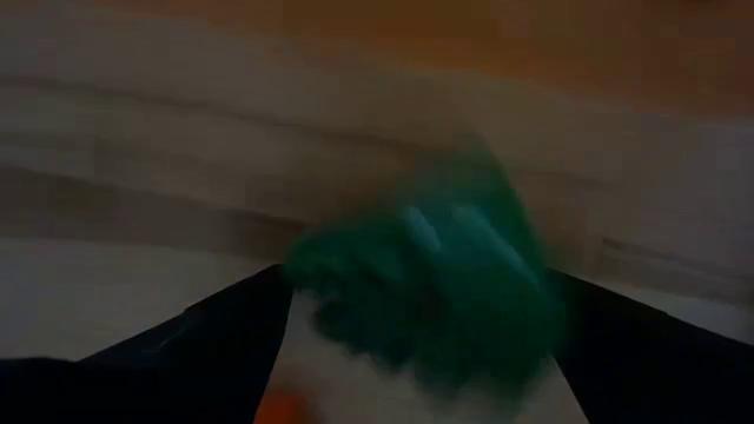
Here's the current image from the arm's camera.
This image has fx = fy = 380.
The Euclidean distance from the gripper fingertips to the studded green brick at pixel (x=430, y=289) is 0.013 meters.
